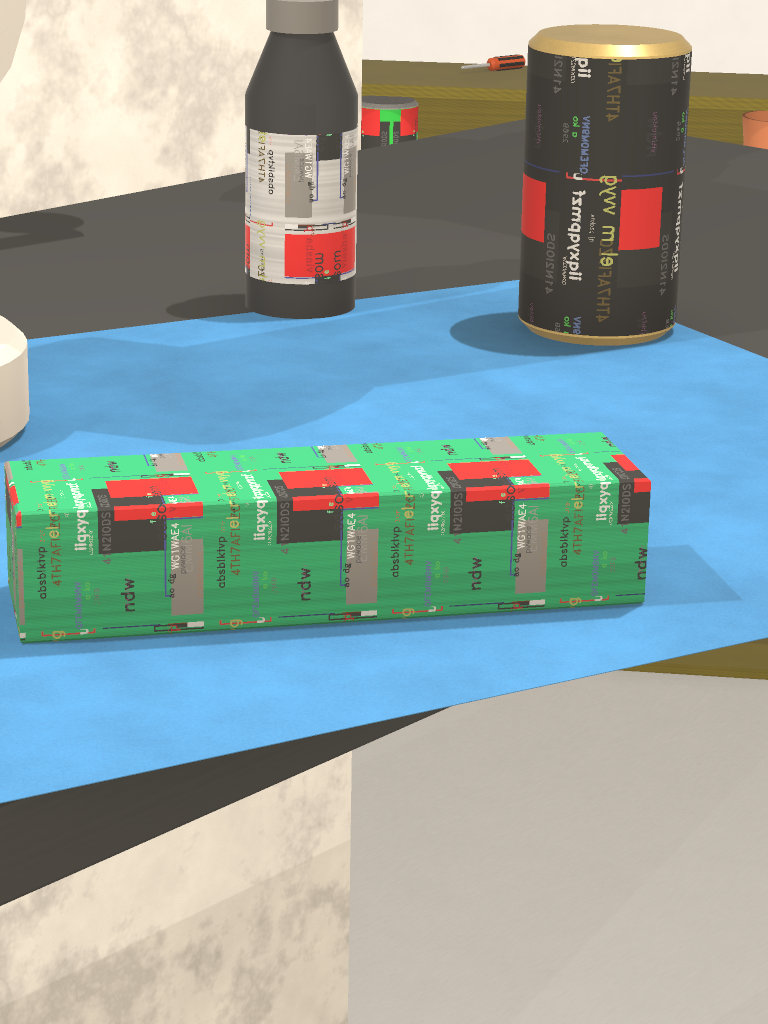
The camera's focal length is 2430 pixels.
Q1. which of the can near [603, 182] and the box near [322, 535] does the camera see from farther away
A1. can

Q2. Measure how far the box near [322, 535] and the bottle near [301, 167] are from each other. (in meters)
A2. 0.348

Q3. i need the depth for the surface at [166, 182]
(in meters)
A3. 1.518

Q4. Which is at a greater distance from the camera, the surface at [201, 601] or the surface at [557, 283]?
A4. surface at [557, 283]

